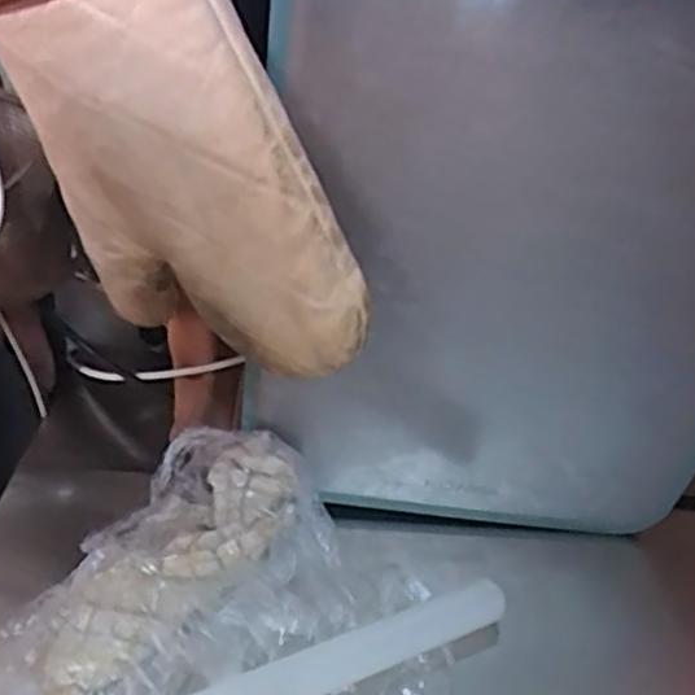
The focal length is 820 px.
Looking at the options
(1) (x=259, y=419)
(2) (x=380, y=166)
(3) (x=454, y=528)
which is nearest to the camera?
(2) (x=380, y=166)

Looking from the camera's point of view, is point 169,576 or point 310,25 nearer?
point 310,25

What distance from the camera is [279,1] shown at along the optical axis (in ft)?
1.146

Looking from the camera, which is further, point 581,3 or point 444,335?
point 444,335

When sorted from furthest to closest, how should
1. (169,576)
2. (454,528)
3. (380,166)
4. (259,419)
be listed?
1. (454,528)
2. (259,419)
3. (169,576)
4. (380,166)

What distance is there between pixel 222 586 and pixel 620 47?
0.334 m

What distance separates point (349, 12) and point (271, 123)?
0.056 m

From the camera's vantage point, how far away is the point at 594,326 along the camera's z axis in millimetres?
446

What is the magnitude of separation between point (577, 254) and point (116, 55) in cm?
23.8

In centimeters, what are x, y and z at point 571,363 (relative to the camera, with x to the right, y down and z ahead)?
(12.7, 1.0, 46.3)

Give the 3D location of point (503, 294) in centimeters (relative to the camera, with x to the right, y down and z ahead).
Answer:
(8.3, -2.7, 43.4)

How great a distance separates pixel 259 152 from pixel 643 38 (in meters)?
0.164

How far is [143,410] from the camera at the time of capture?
2.024ft

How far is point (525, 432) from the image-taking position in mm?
497

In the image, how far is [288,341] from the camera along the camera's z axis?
37.9 cm

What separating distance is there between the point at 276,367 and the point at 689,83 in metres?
0.222

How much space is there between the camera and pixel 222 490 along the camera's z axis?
0.480 metres

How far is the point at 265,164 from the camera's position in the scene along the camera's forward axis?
1.131 feet

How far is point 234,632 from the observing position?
0.445 meters

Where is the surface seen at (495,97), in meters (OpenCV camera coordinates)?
(0.065, -0.109, 0.363)

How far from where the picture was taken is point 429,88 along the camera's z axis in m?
0.362

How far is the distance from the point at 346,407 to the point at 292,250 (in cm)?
16.3
